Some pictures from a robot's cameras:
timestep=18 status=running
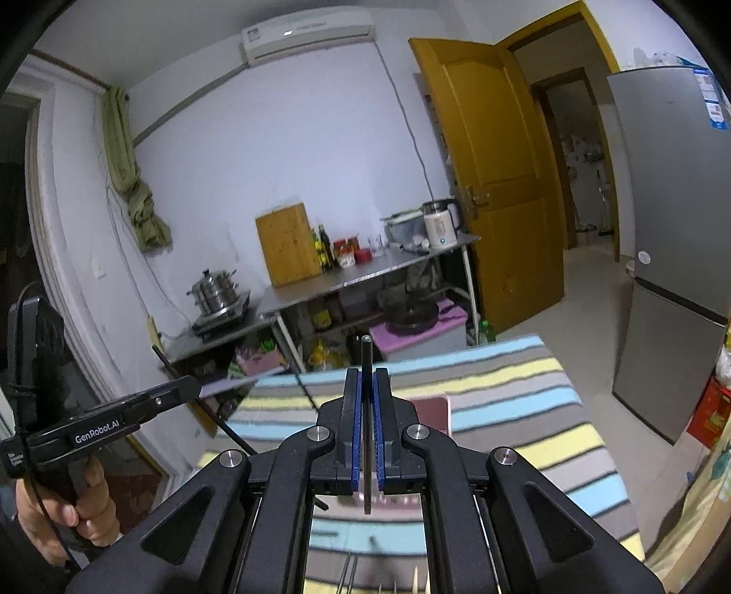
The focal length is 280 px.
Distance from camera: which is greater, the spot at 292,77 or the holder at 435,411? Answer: the spot at 292,77
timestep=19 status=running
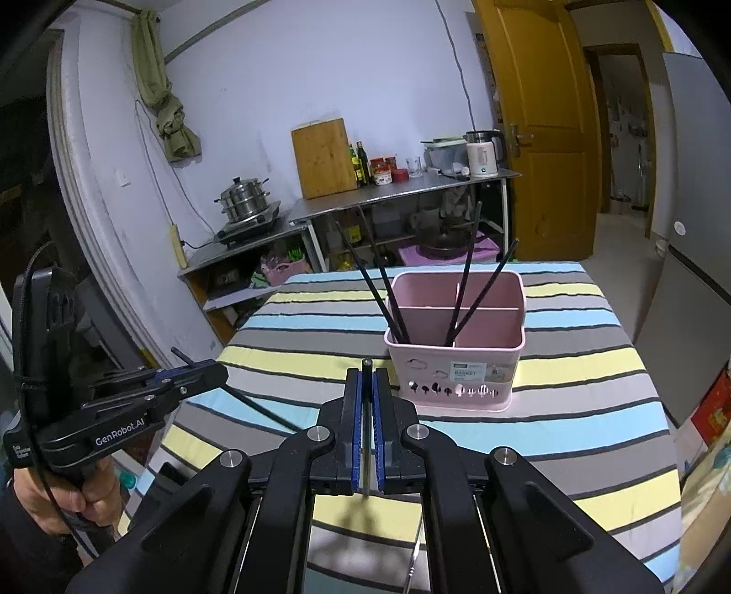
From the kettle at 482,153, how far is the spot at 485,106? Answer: 2.1 ft
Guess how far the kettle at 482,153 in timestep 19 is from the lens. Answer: 3.7 ft
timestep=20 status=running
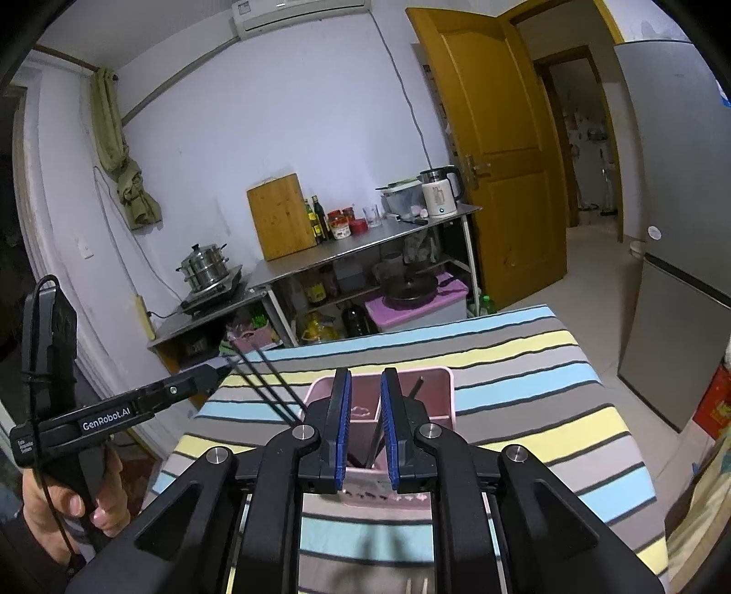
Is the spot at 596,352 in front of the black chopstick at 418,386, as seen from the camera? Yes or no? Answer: no
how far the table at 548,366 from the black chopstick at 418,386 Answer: 0.8 ft
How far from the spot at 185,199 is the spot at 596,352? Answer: 8.0 ft
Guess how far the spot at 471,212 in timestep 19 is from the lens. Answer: 5.1 ft
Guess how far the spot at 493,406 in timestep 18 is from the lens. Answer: 1.4 ft
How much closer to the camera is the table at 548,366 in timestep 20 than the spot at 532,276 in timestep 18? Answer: 4.3 ft
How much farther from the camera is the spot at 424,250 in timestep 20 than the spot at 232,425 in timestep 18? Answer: 3.3 ft
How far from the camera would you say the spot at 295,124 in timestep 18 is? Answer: 4.6 ft
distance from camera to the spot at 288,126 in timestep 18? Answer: 4.6 ft
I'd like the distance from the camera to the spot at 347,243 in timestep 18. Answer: 5.4 ft
